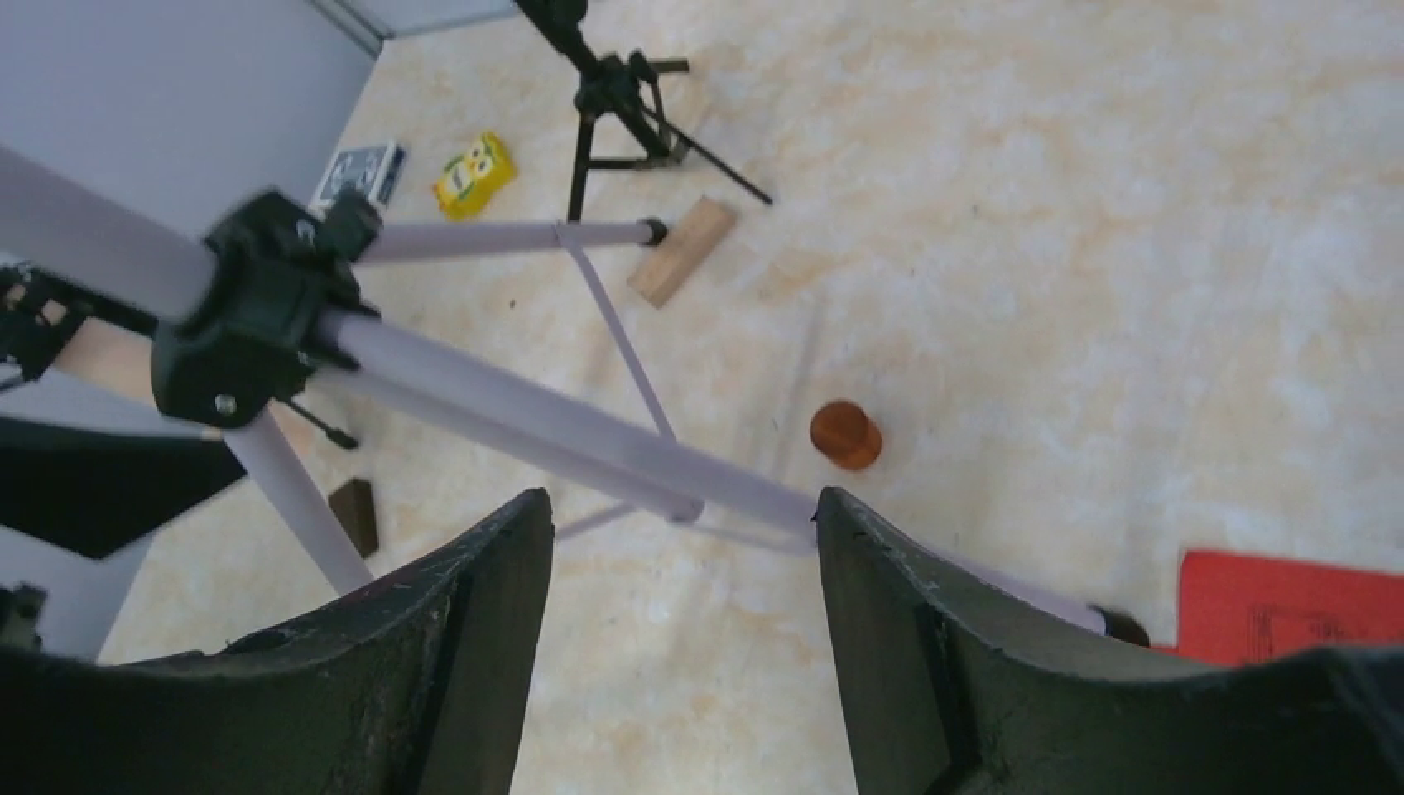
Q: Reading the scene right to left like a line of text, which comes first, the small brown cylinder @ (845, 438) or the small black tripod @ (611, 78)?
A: the small brown cylinder
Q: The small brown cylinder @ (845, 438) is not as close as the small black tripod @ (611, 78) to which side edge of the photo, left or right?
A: left
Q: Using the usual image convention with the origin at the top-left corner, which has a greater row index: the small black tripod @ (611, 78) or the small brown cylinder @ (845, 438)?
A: the small brown cylinder
